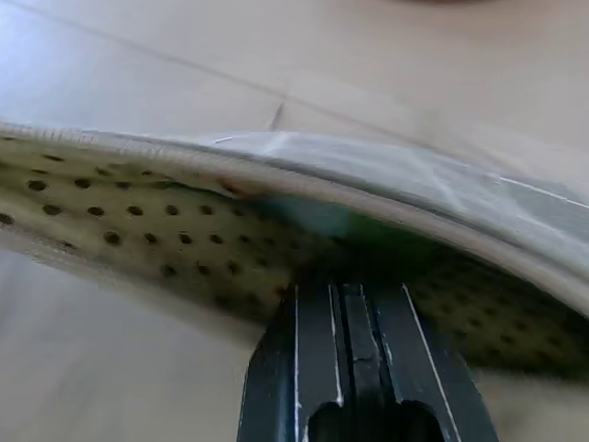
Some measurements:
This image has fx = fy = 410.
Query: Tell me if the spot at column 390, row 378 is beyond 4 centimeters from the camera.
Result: Yes
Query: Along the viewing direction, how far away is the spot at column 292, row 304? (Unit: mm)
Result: 71 millimeters
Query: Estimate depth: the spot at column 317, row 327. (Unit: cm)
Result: 6.6 centimeters
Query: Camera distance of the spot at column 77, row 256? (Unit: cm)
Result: 8.6 centimeters
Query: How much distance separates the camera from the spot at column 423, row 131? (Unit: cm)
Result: 22.4 centimeters
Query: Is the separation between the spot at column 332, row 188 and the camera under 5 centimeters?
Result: No
